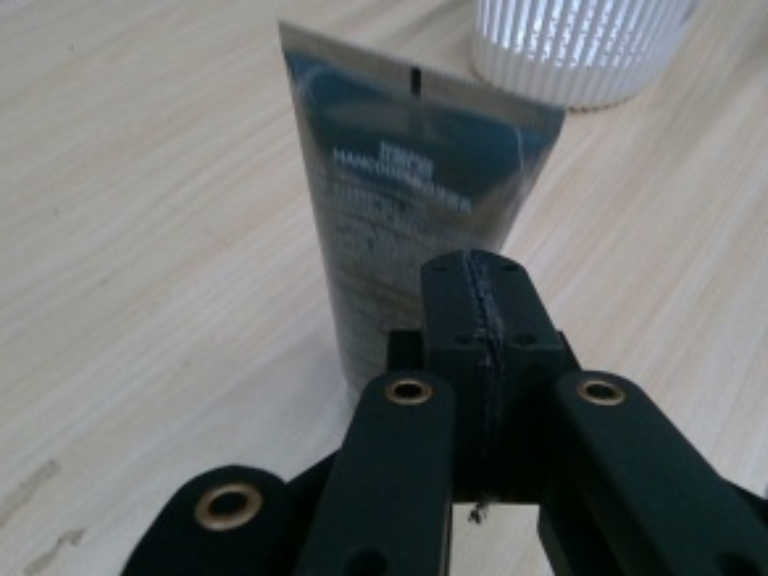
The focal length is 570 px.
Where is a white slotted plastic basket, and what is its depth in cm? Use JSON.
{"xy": [587, 6], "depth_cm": 28.3}
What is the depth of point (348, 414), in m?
0.218
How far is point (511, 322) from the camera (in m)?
0.088
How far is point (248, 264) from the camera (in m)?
0.259
